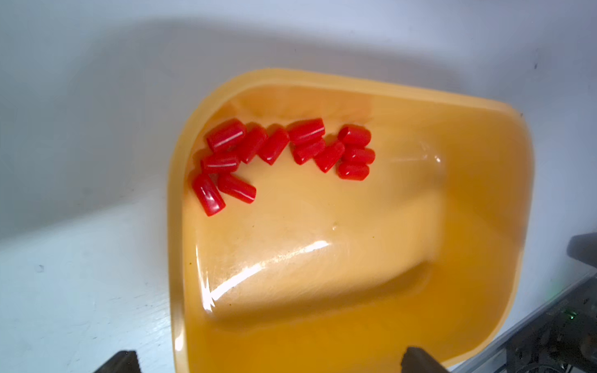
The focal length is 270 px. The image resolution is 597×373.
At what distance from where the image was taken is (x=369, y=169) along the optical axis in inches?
8.55

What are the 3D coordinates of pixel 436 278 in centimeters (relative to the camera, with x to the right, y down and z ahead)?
(12.4, 7.9, 25.8)

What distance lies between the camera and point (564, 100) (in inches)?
13.60

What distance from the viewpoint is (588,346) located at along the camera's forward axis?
362 millimetres

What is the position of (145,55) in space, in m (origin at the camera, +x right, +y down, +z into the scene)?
(-0.085, -0.067, 0.149)

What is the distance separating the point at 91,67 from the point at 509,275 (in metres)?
0.304

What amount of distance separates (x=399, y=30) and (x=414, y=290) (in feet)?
0.665

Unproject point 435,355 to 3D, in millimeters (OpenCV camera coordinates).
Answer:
(95, 112, 197)

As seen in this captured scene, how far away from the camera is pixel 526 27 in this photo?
300 mm

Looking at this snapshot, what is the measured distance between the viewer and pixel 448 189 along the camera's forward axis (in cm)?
25.5

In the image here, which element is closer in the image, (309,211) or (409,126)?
(309,211)

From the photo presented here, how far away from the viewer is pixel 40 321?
134 millimetres

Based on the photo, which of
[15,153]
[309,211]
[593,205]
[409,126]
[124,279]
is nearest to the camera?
[15,153]

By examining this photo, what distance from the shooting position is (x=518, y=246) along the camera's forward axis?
21.5cm

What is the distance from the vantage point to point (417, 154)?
245mm

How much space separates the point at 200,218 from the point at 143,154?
0.157 ft

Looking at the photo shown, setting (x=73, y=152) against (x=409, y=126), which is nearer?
(x=73, y=152)

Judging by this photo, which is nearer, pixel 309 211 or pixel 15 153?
pixel 15 153

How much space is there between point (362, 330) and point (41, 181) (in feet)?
0.725

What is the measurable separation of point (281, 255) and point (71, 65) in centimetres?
15.9

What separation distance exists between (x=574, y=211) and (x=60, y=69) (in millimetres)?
543

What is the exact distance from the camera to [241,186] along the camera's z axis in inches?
6.74

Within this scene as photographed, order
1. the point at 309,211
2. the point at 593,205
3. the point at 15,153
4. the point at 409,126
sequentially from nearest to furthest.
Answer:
the point at 15,153
the point at 309,211
the point at 409,126
the point at 593,205
